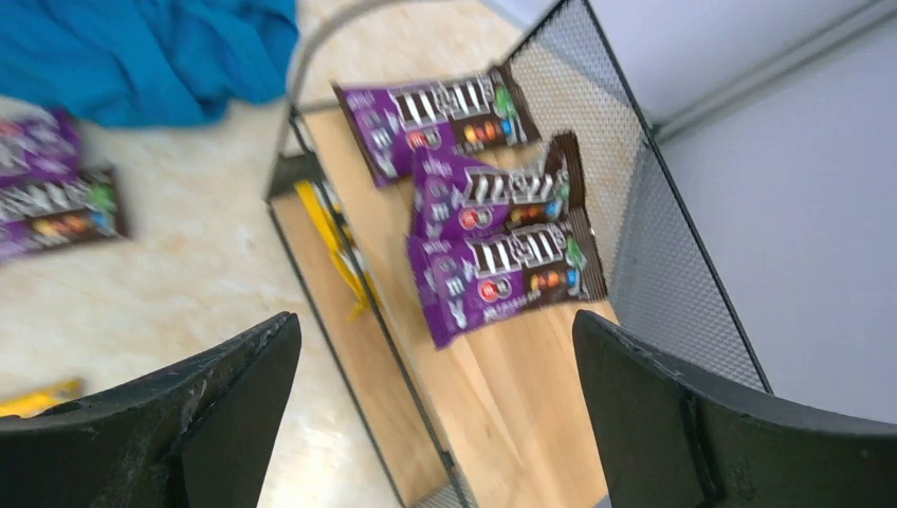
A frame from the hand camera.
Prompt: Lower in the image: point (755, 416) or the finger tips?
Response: Point (755, 416) is lower in the image.

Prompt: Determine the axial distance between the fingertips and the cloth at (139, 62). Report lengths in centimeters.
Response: Approx. 24.6 centimeters.

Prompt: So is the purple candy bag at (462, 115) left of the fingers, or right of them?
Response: Right, as far as I can tell.

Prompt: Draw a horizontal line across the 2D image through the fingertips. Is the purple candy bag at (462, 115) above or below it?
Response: The purple candy bag at (462, 115) appears above the fingertips in the 2D image.

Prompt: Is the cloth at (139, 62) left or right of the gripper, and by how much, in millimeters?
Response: Approximately 225 millimeters to the left.

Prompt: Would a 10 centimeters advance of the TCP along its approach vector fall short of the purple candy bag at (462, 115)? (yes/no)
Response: Yes

